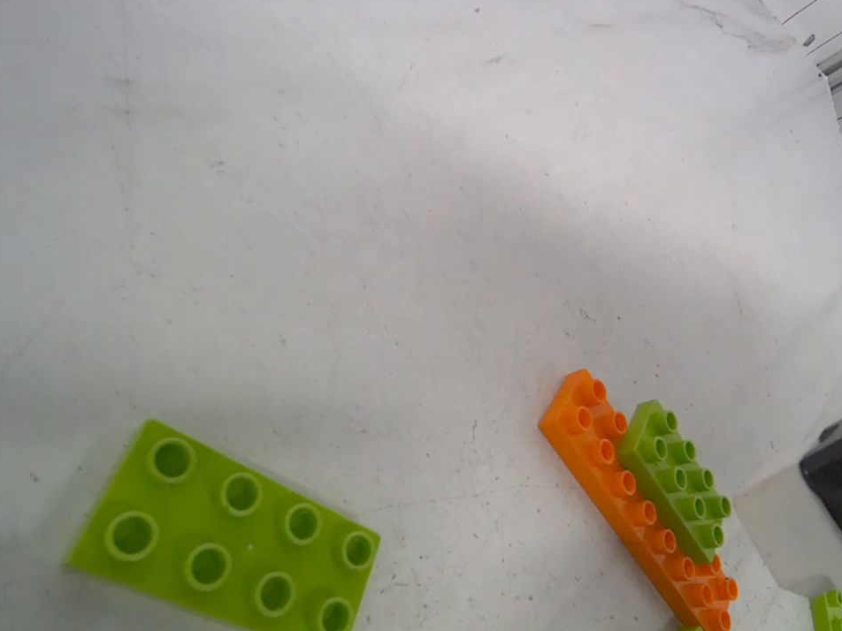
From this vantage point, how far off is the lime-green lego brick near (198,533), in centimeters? 13.0
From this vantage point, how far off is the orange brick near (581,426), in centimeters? 22.5
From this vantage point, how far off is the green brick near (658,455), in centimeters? 23.6
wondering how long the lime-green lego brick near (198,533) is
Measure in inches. 2.5
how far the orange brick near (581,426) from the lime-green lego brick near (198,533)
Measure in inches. 5.5
